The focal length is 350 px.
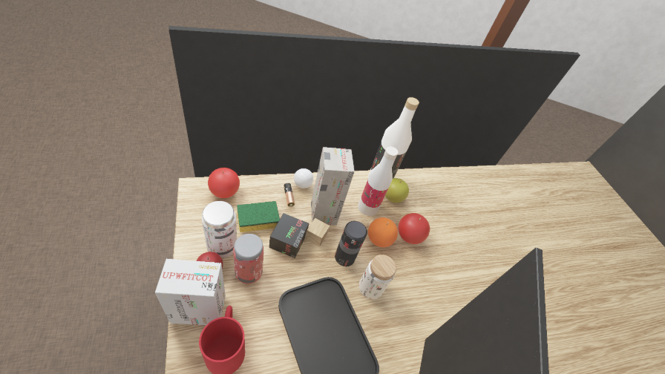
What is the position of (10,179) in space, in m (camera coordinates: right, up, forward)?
(-1.719, 0.042, 1.893)

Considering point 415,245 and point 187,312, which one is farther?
point 415,245

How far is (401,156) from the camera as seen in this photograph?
987 mm

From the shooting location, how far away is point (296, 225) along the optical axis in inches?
34.77

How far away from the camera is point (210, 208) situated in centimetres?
76.3

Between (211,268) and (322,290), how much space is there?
28.3 centimetres

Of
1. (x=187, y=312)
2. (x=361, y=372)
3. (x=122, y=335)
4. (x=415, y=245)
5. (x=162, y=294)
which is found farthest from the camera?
(x=122, y=335)

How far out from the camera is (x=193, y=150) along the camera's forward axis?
1367 mm

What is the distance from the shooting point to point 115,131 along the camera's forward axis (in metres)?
2.23

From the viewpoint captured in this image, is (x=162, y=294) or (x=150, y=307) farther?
(x=150, y=307)

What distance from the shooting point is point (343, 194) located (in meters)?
0.86

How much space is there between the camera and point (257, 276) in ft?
2.65

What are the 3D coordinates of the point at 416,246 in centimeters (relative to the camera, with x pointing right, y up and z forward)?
(23.1, -16.4, 97.0)

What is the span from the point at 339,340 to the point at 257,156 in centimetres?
89.4

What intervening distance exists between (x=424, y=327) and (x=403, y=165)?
3.276 feet

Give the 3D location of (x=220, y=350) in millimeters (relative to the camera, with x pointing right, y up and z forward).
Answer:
(-226, -332, 718)

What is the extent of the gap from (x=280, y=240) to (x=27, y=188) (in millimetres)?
1813

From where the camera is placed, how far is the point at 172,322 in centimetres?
73.3

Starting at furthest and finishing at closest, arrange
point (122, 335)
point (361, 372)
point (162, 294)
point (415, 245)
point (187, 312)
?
point (122, 335) → point (415, 245) → point (361, 372) → point (187, 312) → point (162, 294)

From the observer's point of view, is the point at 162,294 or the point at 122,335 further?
the point at 122,335

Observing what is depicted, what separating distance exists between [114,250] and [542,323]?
1898mm

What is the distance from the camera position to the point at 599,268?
40.78 inches

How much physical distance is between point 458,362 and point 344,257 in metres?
0.39
